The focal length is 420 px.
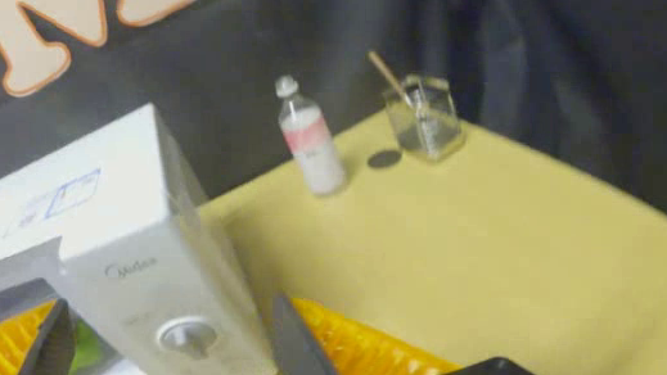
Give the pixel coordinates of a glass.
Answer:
[423, 117]

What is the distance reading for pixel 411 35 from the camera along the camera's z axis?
71.1 centimetres

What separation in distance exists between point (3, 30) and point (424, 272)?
26.79 inches

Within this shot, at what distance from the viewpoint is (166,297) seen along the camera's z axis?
0.813 feet

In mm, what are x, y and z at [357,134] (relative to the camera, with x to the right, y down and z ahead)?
(46, -106, 743)

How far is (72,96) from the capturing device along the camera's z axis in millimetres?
507

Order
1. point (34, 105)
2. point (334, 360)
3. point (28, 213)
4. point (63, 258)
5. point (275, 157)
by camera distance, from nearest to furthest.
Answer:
point (334, 360) → point (63, 258) → point (28, 213) → point (34, 105) → point (275, 157)

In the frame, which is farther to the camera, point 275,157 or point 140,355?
point 275,157

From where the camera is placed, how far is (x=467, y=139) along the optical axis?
2.075 feet

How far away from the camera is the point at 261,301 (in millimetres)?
456

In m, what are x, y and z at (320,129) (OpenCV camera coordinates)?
(-0.016, -0.089, 0.554)

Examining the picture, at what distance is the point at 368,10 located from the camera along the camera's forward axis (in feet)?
2.124

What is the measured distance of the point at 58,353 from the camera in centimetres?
10.4

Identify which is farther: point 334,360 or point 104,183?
point 104,183

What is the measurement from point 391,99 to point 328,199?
19.5cm

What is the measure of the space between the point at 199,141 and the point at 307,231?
25.1cm

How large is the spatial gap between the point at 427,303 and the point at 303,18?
498 millimetres

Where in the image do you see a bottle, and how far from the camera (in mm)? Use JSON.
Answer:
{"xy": [310, 139], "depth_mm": 553}

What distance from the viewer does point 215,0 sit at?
1.743 feet
